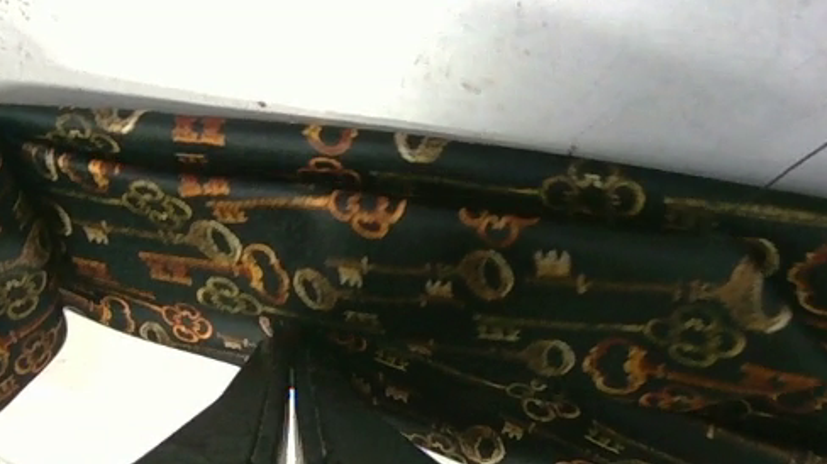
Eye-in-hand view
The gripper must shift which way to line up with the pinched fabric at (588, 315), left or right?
right
